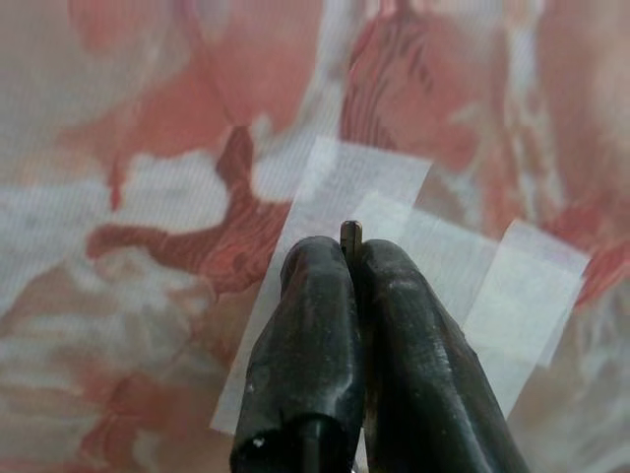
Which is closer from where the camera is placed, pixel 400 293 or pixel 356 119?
pixel 400 293

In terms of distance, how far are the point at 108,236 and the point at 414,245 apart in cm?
8.8

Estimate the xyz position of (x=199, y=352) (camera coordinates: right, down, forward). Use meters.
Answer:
(-0.034, 0.037, 0.120)

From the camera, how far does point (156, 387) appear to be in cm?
12.1

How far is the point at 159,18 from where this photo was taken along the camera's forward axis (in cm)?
9.4

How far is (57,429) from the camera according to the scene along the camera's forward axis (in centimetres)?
11.9

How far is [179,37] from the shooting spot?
96mm

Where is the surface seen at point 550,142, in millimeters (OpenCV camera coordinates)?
(74, -27, 120)

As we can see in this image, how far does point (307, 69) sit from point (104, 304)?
86mm

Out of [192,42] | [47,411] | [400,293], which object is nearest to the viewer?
[400,293]

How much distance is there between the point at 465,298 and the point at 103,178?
0.113 meters

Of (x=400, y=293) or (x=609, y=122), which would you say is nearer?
(x=400, y=293)

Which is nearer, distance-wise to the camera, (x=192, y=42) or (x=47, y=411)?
(x=192, y=42)

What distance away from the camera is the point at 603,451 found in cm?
15.9

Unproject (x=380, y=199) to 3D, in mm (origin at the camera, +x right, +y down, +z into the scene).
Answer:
(20, -9, 116)

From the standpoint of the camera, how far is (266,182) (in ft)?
0.360

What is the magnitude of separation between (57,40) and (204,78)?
0.110ft

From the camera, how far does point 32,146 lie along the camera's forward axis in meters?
0.097

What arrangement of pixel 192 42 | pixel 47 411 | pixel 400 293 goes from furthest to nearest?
pixel 47 411
pixel 192 42
pixel 400 293

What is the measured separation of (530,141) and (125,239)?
12.2cm

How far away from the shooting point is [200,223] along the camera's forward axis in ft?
0.360

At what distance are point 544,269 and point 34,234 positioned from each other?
0.154 meters

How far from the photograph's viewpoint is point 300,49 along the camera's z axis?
0.102 metres
